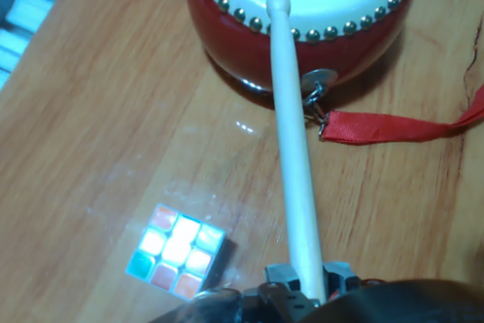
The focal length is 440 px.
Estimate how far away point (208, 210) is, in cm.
37.6
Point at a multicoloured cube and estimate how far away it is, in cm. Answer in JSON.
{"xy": [173, 258], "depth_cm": 31.0}
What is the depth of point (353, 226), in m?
0.370
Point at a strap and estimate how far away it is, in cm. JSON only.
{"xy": [353, 127], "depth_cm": 37.7}
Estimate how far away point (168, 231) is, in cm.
31.5
